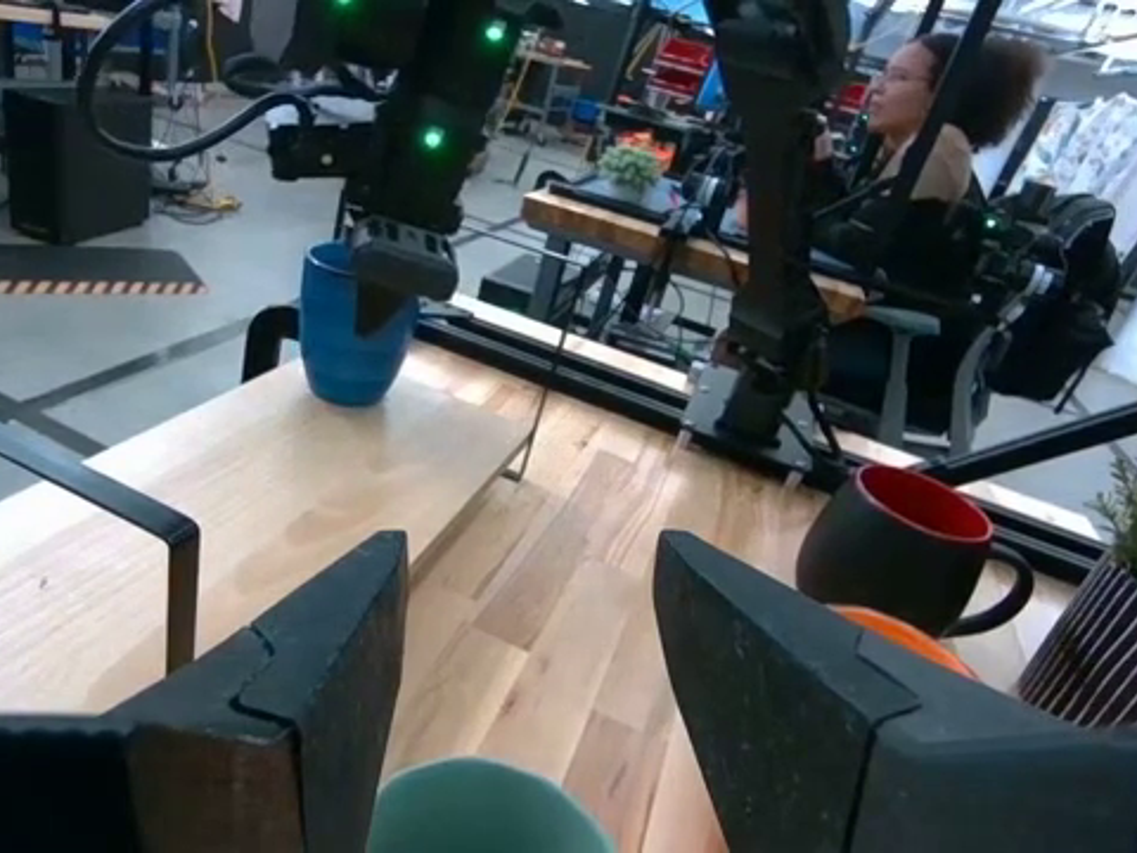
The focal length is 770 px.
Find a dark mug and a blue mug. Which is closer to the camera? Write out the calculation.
Dark mug: at (896, 553), depth ≈ 46.1 cm
Blue mug: at (354, 363), depth ≈ 54.1 cm
Compare the depths: 46.1 < 54.1
Answer: dark mug
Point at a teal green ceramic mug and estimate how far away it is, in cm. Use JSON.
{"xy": [463, 804], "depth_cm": 25.5}
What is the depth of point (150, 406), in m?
2.263
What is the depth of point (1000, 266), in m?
1.499
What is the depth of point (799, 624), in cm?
7.6
